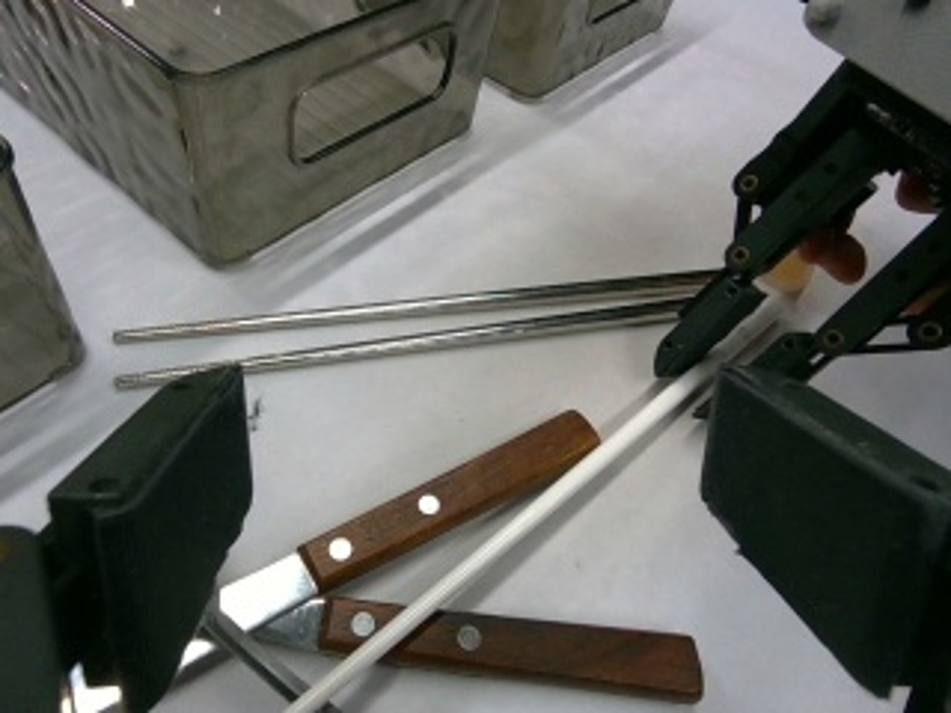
The white rod at x=676, y=393 appears at a camera distance of 22 centimetres.
The range from the camera to the knife handle at x=503, y=473 is 19 centimetres.
